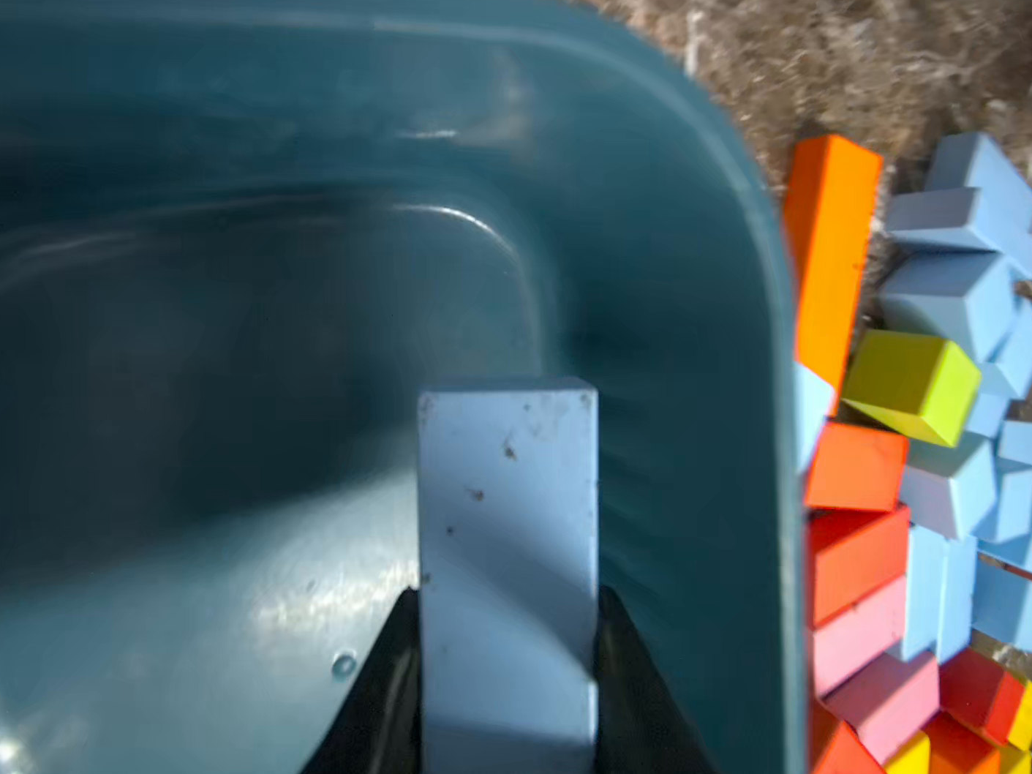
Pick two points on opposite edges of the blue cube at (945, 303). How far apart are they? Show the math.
True size ≈ 3.3 cm
Opposite edges: (934, 335), (965, 254)
Apparent size = √((965 − 934)² + (335 − 254)²) = 87 px
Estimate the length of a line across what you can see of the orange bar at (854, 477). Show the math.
True size ≈ 3.0 cm
Opposite edges: (849, 508), (864, 427)
Apparent size = √((864 − 849)² + (508 − 427)²) = 82 px
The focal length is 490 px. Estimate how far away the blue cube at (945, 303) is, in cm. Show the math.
Distance = focal length × true size ÷ apparent size = 490 × 3.3 ÷ 87 = 18.6 cm
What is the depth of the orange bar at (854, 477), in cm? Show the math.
Distance = focal length × true size ÷ apparent size = 490 × 3.0 ÷ 82 = 17.9 cm
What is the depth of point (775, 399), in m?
0.089
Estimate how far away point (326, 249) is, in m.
0.114
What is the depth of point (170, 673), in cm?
10.9
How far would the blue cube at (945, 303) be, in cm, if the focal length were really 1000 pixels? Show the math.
Distance = focal length × true size ÷ apparent size = 1000 × 3.3 ÷ 87 = 37.9 cm
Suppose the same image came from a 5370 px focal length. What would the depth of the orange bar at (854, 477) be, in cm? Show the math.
Distance = focal length × true size ÷ apparent size = 5370 × 3.0 ÷ 82 = 196.5 cm
